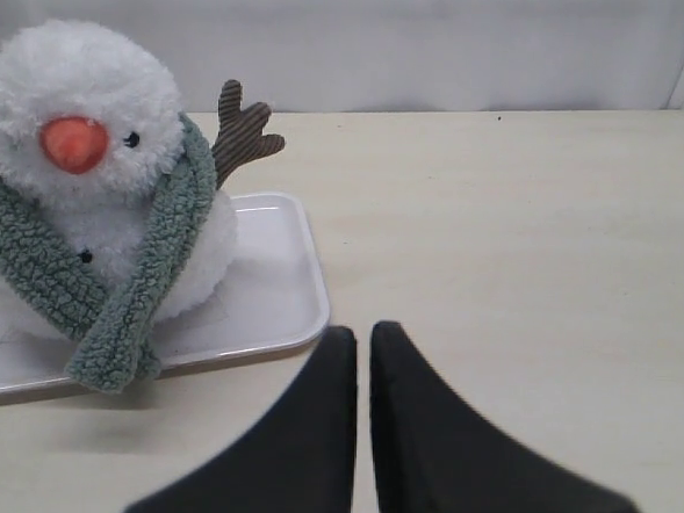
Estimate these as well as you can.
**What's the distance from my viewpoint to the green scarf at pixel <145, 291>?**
approx. 29.9 centimeters

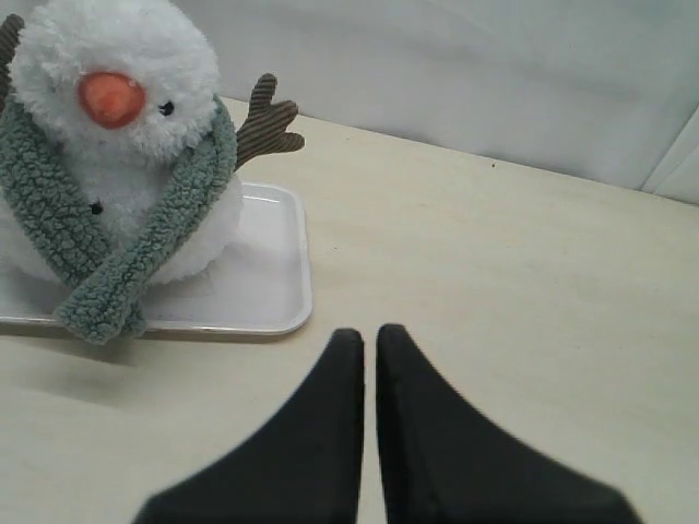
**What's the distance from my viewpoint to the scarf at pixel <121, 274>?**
approx. 28.7 centimeters

